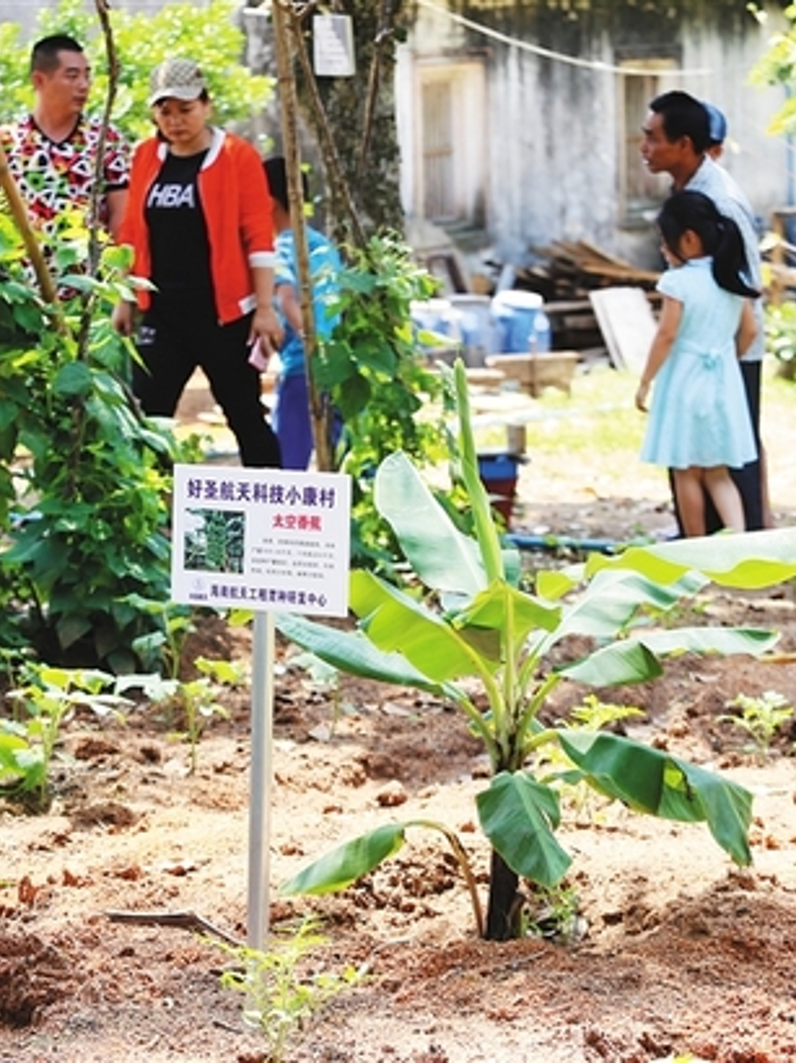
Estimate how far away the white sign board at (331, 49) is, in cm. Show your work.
Endpoints: (333, 13), (334, 77)
True size ≈ 25.9 cm
Apparent size = sqrt((334 - 333)^2 + (77 - 13)^2) = 64 px
Focal length ≈ 2240 px
Distance from the camera = focal length * true size / apparent size = 2240 * 25.9 / 64 = 906.5 cm
